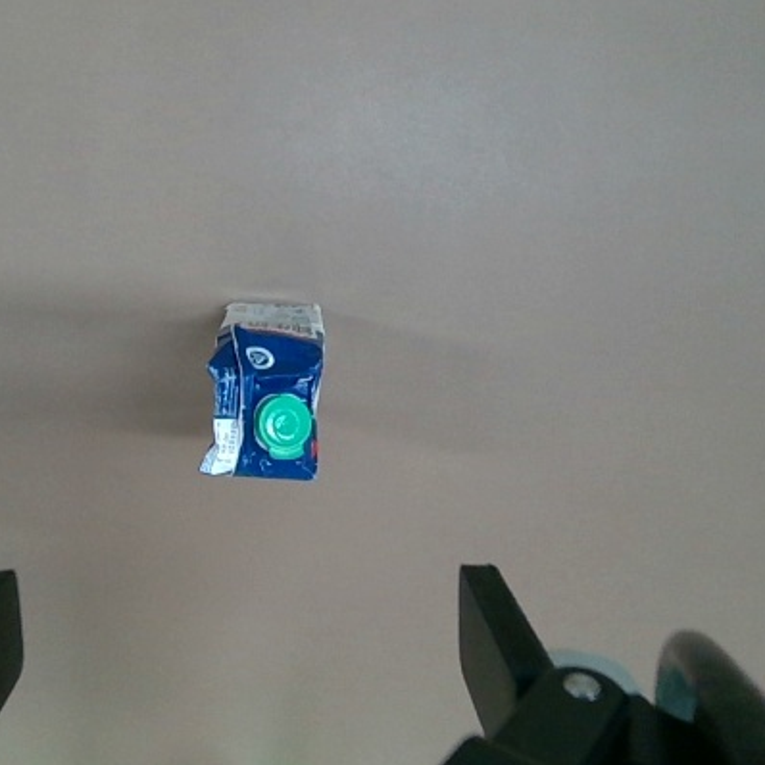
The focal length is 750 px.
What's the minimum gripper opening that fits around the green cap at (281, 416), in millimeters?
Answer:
I'd say 32 mm.
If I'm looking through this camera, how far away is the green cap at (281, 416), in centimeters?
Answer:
I'd say 41.3 cm.
